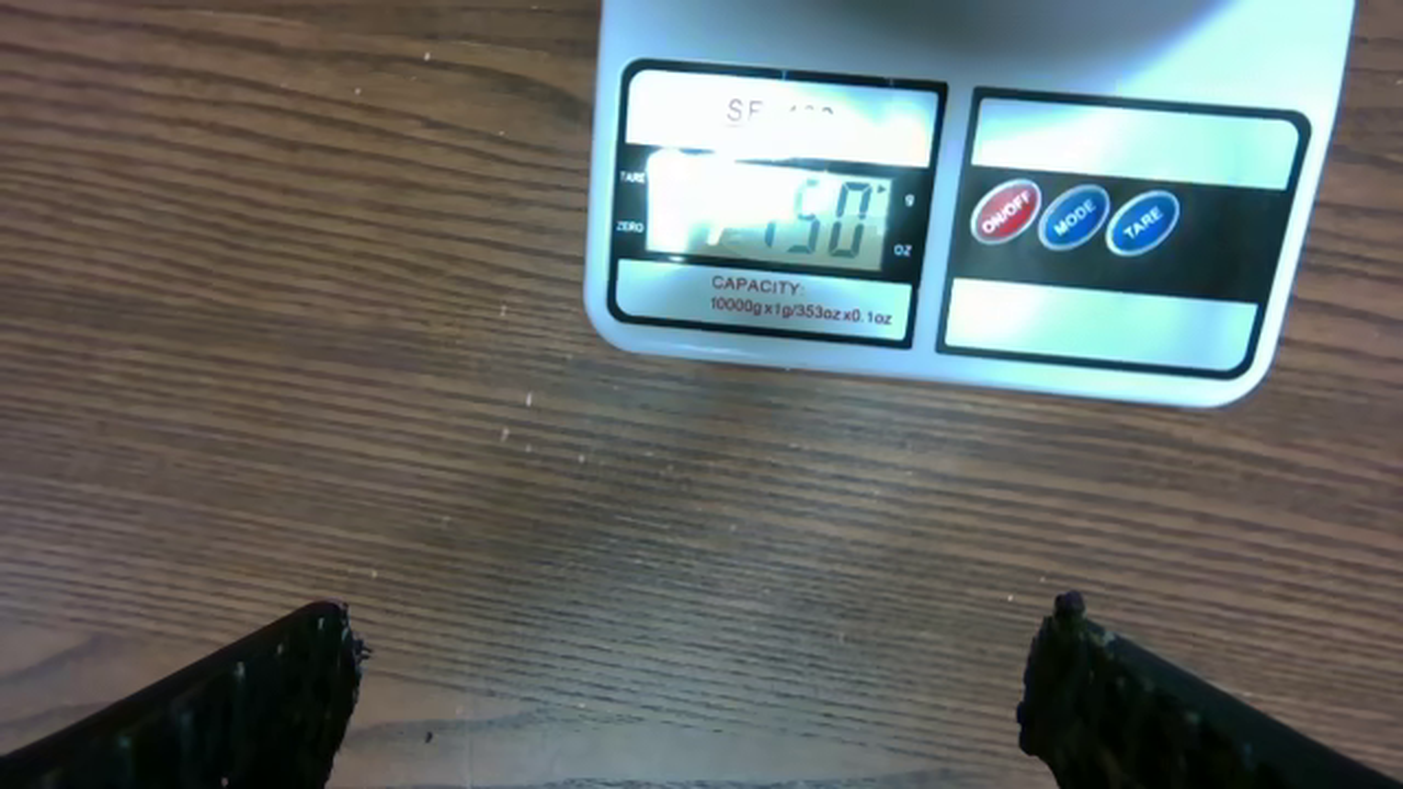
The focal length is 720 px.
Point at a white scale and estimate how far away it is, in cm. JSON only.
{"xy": [943, 220], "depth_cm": 15.2}
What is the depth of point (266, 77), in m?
0.176
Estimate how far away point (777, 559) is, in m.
0.177
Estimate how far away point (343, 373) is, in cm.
18.0
